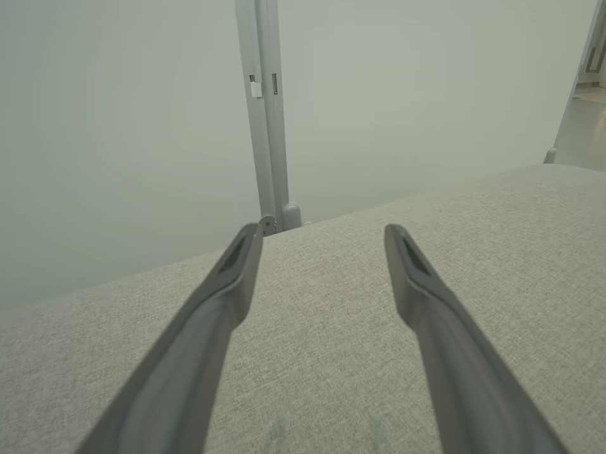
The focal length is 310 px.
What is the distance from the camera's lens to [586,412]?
0.488ft

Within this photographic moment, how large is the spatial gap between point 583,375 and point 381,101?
59.2 cm

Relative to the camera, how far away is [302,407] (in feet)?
0.529

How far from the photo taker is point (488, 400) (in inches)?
2.15

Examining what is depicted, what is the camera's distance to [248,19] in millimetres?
468

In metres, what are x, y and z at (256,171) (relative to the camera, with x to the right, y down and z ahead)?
(-0.087, -0.108, 0.588)

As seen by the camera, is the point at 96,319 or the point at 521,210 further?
the point at 521,210

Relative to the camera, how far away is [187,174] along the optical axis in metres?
0.536

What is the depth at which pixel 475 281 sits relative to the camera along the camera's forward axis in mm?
236

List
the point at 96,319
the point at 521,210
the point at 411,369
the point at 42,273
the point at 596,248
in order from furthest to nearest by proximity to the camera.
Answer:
the point at 42,273
the point at 521,210
the point at 596,248
the point at 96,319
the point at 411,369

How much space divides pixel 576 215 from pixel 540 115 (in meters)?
0.755

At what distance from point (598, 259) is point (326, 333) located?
0.830ft

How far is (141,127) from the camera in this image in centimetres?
47.5

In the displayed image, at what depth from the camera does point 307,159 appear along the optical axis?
0.633 meters

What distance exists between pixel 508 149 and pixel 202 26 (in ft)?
2.892

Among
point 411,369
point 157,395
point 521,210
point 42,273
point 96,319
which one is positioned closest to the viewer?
point 157,395

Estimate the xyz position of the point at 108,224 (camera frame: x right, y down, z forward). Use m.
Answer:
(-0.324, -0.004, 0.518)

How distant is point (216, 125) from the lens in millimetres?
518

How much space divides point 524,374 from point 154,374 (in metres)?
0.197

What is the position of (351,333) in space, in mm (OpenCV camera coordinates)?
(32, 69, 200)

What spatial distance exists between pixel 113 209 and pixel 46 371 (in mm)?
374

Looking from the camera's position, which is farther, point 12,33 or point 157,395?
point 12,33

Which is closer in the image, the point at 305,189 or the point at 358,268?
the point at 358,268
